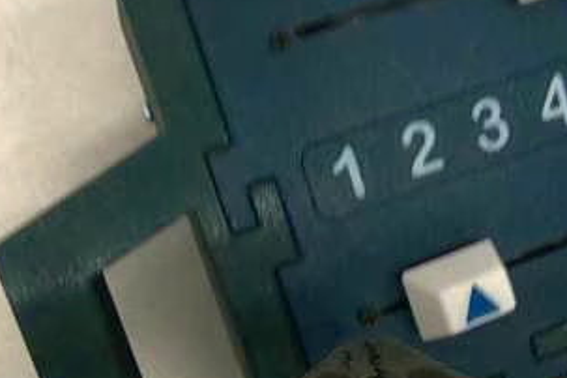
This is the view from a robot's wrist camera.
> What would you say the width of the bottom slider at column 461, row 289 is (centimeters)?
About 1.9 cm
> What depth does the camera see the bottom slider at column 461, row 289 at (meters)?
About 0.152 m
